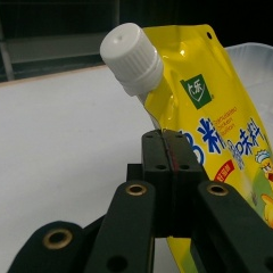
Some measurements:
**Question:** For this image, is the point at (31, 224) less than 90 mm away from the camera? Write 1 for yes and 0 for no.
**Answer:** 0

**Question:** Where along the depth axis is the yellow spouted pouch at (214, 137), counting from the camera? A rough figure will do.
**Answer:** 146 mm

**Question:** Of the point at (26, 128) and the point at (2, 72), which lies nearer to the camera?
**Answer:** the point at (26, 128)

